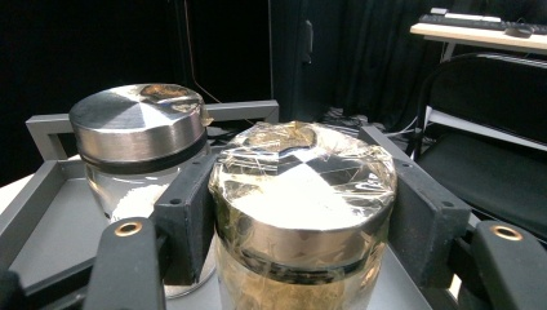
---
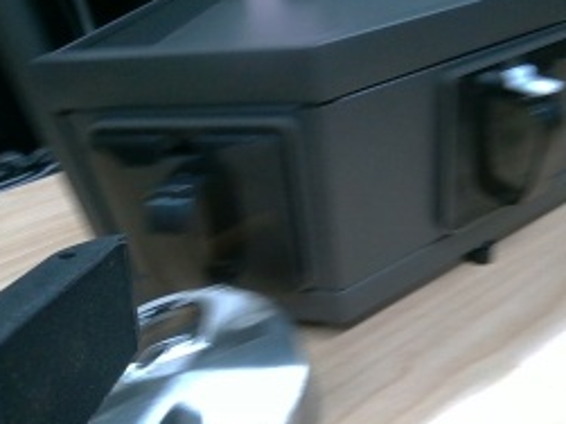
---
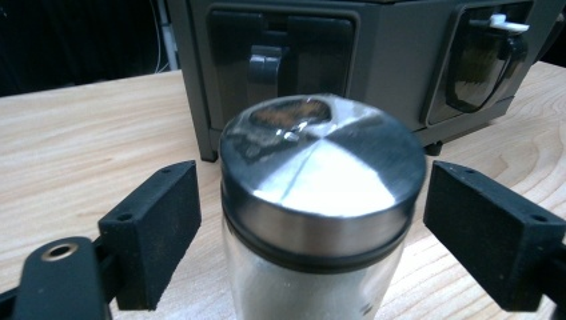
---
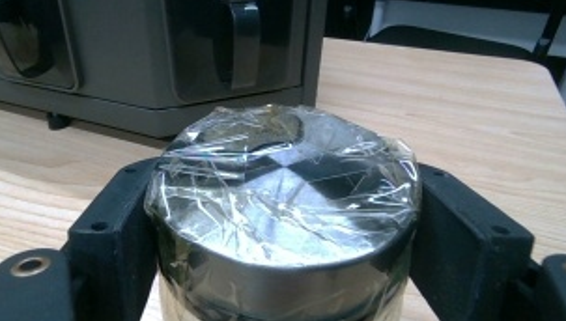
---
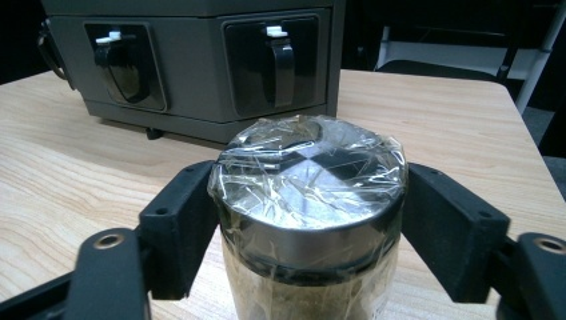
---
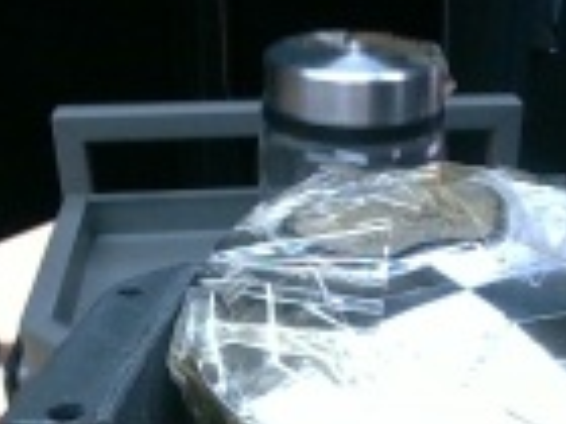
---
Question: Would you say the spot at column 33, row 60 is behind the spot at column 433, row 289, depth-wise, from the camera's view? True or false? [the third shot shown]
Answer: True

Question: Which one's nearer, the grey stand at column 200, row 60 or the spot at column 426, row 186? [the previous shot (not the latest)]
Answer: spot at column 426, row 186

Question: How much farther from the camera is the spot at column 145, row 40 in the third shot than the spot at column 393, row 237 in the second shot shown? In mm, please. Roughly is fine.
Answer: 1627

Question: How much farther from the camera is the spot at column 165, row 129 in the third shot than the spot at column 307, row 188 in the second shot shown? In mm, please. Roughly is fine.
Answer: 73

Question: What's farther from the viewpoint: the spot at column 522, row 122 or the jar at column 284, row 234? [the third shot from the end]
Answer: spot at column 522, row 122

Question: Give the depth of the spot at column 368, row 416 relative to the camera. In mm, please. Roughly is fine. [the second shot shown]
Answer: 151

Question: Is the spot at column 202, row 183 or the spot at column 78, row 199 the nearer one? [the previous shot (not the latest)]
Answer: spot at column 202, row 183

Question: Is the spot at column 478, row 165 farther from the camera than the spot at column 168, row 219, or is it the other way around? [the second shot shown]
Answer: spot at column 478, row 165

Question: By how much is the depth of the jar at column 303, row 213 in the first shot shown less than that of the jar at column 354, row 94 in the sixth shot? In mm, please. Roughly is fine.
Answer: 181

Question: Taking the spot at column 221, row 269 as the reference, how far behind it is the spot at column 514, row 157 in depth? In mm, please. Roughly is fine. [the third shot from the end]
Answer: 185

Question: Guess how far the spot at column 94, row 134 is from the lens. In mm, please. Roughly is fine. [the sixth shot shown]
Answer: 370

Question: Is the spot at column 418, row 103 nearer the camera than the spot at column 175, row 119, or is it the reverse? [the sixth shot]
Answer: spot at column 418, row 103

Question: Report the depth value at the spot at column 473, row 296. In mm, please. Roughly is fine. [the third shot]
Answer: 101

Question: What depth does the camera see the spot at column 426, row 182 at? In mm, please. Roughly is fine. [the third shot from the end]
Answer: 88

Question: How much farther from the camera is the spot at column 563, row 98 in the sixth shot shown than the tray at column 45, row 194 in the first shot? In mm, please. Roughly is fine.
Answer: 1606

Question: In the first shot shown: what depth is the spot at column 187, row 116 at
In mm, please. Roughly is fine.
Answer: 116

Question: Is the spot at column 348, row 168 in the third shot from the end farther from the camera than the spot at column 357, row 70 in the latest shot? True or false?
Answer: False

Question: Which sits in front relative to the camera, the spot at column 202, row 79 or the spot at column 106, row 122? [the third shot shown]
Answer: spot at column 202, row 79

